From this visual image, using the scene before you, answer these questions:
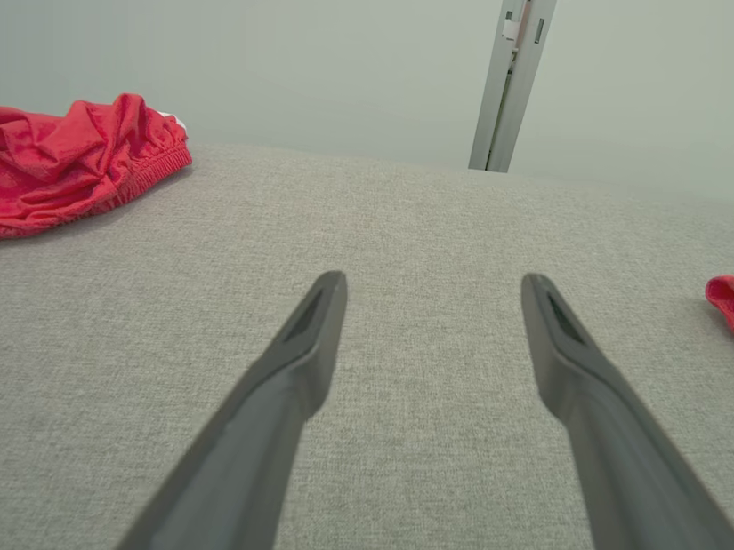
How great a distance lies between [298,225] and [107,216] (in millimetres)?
134

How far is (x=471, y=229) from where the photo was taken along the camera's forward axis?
335mm

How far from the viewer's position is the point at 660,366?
0.766 feet

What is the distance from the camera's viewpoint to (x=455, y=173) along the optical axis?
44.5 cm

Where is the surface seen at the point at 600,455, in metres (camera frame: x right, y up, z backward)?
(0.036, -0.028, -0.063)

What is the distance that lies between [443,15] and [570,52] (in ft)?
0.70

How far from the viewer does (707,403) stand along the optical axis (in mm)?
216

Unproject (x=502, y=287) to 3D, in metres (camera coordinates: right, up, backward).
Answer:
(0.090, -0.008, -0.280)

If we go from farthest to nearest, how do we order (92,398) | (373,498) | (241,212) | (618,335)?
1. (241,212)
2. (618,335)
3. (92,398)
4. (373,498)

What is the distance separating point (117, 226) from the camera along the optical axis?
0.32 meters

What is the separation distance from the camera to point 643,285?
0.957 feet

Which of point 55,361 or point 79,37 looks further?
point 79,37

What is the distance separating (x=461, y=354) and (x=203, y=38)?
2.216 ft

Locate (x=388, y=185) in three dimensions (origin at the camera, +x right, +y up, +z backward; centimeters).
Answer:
(2.0, 8.3, -39.5)

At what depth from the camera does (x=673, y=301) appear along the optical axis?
279 mm

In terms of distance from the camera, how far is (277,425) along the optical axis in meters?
0.07

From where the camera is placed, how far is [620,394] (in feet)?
0.22

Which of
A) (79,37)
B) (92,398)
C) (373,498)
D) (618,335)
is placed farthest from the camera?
(79,37)

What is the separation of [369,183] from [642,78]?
1.897ft

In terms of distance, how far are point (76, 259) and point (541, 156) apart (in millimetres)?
711

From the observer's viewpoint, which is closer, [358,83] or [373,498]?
[373,498]

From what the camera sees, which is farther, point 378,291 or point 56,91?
point 56,91

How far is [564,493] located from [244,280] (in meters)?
0.21
